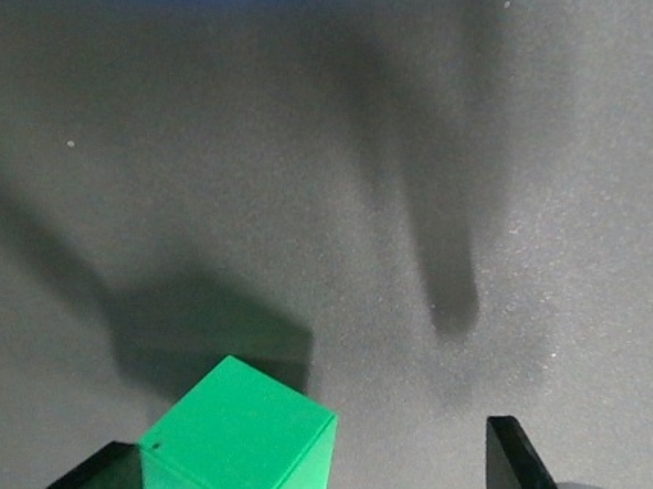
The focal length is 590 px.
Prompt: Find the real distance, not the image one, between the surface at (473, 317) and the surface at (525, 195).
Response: 1.4 inches.

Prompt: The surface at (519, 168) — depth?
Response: 4.8 inches.

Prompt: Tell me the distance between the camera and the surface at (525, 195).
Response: 5.0 inches.

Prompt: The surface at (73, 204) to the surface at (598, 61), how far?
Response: 4.4 inches.

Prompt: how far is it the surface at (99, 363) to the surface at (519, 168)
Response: 4.7 inches.

